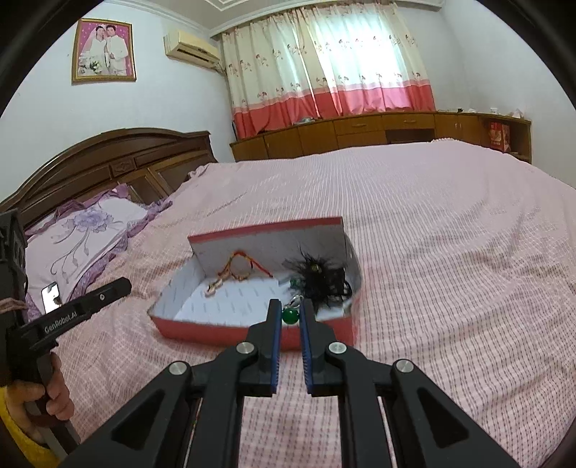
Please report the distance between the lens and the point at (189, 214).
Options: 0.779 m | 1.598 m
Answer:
0.779 m
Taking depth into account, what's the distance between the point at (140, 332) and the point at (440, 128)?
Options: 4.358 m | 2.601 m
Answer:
2.601 m
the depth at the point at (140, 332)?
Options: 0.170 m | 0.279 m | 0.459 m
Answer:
0.279 m
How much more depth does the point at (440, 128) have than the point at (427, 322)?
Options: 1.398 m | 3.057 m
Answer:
1.398 m
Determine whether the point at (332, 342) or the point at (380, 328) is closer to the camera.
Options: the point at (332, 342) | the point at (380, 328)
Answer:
the point at (332, 342)
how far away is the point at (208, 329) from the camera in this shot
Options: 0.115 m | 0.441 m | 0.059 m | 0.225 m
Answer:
0.225 m
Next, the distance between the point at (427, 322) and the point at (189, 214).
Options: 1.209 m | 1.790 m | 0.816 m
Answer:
0.816 m
